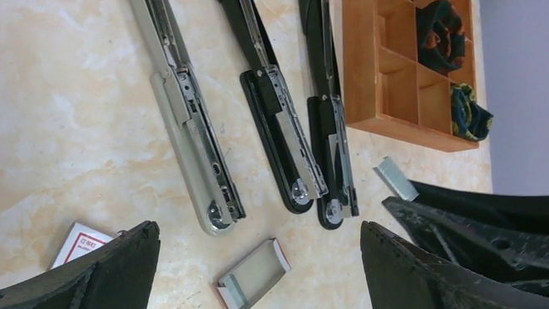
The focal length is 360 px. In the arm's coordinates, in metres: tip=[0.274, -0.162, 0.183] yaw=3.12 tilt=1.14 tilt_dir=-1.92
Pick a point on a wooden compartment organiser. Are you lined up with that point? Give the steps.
Wooden compartment organiser: at (396, 91)
Spot straight below the gripper: (139, 237)
Error right in the image ≈ 0.329 m
Error up in the image ≈ 0.201 m
Image right, in the arm's axes = (cos(yaw), sin(yaw)) = (cos(3.12), sin(3.12)) = (-1.000, 0.022)
Image up, in the arm's axes = (-sin(yaw), cos(yaw)) = (-0.022, -1.000)
Move = error right · image right + error up · image up = 0.329 · (-1.000, 0.022) + 0.201 · (-0.022, -1.000) = (-0.333, -0.194) m
Goal = tip + move = (0.274, -0.162) + (-0.333, -0.194) = (-0.059, -0.356) m
Distance to move = √((-0.333)² + (-0.194)²) = 0.385 m
Lined up (within 0.02 m)? 0.385 ≥ 0.02, so no
